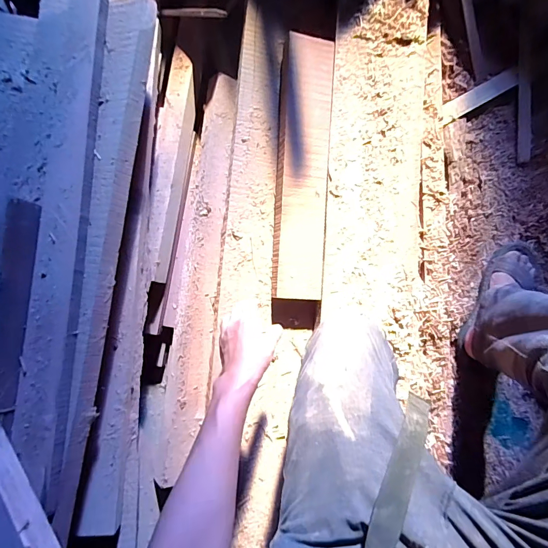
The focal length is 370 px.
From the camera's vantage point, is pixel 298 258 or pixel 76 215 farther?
pixel 298 258

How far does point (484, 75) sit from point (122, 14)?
77.4cm

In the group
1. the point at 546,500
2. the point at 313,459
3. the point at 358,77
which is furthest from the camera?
the point at 358,77

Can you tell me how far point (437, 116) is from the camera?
808 mm

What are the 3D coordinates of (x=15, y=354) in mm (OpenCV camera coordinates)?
(-409, 128, 581)

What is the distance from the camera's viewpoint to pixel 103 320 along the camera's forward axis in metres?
0.60

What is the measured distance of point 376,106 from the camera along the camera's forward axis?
2.392 ft

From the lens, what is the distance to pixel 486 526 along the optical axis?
15.59 inches

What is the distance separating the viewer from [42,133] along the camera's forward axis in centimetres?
66.9

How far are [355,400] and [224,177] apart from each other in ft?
1.65

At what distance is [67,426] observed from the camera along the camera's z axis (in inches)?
22.14

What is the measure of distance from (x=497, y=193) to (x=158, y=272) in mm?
761

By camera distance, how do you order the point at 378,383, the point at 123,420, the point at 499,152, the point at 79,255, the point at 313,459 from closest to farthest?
1. the point at 313,459
2. the point at 378,383
3. the point at 79,255
4. the point at 123,420
5. the point at 499,152

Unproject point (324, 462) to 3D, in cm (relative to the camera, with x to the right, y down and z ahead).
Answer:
(6.4, 24.1, 46.8)

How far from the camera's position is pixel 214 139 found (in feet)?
2.49

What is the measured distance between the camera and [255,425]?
0.70m

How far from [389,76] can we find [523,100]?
34.0 centimetres

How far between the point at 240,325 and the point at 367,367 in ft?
0.65

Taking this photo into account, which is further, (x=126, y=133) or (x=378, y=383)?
(x=126, y=133)

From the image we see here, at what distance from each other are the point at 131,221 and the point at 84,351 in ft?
0.79

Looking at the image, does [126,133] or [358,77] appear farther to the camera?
[358,77]

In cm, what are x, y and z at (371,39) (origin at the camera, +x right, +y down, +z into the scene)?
(19.6, -47.0, 73.6)

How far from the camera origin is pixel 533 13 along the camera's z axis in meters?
0.80
